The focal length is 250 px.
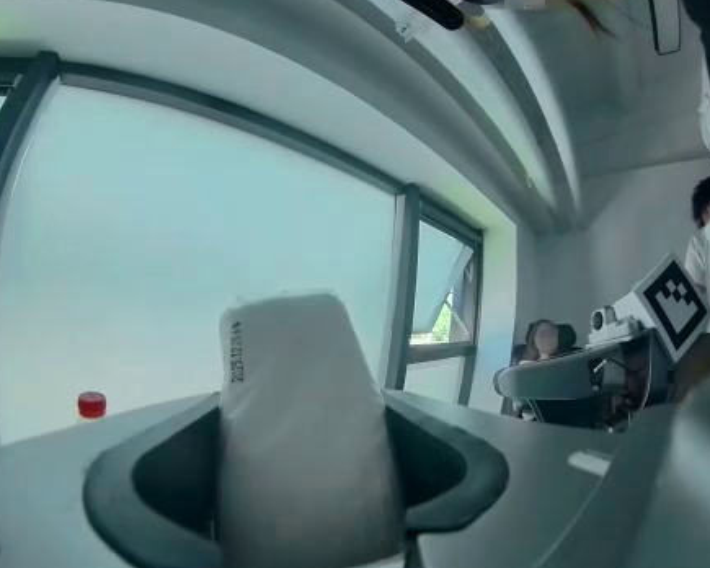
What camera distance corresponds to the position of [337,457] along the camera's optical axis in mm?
76

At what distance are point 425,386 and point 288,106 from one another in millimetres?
1652

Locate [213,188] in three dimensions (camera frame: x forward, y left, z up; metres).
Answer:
(0.720, 0.481, 0.336)

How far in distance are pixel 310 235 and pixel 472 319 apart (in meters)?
1.421

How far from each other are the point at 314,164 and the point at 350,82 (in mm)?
398

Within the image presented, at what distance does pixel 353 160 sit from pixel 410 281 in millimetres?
640

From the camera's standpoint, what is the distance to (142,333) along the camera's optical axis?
0.575 metres

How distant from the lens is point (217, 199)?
732 millimetres

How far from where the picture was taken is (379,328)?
1255 millimetres

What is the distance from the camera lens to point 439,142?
1.003 meters

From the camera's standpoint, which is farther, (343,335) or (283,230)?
(283,230)

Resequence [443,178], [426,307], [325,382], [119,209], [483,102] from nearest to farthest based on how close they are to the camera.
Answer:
[325,382] < [119,209] < [483,102] < [443,178] < [426,307]

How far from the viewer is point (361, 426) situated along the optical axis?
0.084 metres

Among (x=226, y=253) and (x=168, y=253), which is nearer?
(x=168, y=253)

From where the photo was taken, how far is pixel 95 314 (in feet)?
1.560

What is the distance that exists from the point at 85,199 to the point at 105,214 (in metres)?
0.083

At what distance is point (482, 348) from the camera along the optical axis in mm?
1742

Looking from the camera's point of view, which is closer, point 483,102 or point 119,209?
point 119,209

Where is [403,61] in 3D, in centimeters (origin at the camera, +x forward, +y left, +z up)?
(73.5, -22.3, 81.8)

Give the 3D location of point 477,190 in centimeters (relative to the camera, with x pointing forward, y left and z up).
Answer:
(125.2, -67.0, 49.0)

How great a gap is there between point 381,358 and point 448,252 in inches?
40.41

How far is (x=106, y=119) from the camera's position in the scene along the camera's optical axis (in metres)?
0.447

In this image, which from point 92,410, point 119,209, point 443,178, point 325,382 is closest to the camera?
point 325,382
